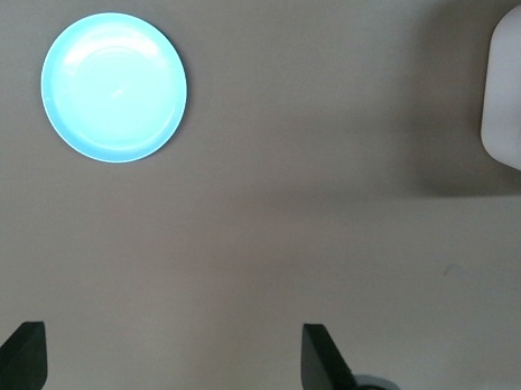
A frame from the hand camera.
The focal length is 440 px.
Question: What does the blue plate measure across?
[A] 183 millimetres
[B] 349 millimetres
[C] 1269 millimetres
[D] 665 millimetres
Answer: A

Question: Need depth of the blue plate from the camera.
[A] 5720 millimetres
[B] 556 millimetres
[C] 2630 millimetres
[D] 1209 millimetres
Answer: B

